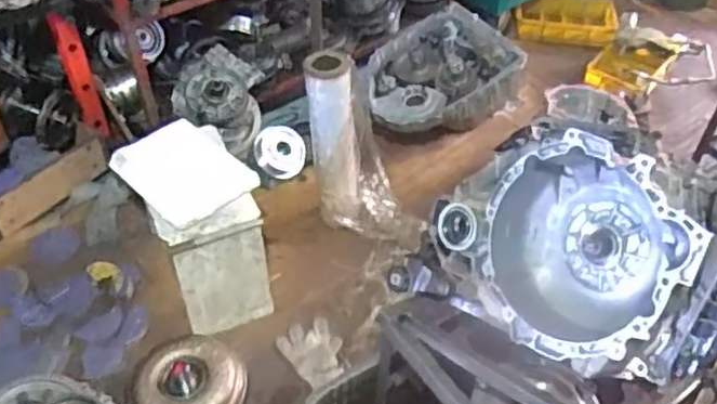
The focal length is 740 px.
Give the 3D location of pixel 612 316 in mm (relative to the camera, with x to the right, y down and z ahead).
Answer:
(422, 190, 1219)

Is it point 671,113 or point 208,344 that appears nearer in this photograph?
point 208,344

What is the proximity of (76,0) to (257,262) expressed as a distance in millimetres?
882

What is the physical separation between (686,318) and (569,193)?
0.943ft

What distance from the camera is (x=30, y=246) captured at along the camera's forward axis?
205.2 cm

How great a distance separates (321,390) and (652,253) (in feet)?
2.375

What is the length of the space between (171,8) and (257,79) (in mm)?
315

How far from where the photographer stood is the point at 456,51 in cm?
220.4

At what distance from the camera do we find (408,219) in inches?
78.60

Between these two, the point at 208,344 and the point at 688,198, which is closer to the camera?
the point at 688,198

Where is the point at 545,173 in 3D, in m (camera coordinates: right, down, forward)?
(0.335, -0.050, 1.308)

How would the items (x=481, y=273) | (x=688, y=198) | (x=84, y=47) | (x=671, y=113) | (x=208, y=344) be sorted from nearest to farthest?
(x=688, y=198)
(x=481, y=273)
(x=208, y=344)
(x=84, y=47)
(x=671, y=113)

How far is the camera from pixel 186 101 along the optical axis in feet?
6.641

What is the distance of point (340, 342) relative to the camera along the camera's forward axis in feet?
5.673

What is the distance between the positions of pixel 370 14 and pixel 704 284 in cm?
147.6

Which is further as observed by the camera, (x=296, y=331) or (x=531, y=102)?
(x=531, y=102)

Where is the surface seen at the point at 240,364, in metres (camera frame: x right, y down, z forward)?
(-0.252, 0.348, 1.615)

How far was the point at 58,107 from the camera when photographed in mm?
2085

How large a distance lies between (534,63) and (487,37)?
1.719 ft

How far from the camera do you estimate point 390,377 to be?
1439 mm

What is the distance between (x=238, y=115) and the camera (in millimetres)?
2003

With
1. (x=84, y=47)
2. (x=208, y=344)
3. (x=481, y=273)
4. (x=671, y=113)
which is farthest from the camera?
(x=671, y=113)

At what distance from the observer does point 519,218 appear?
4.275 feet
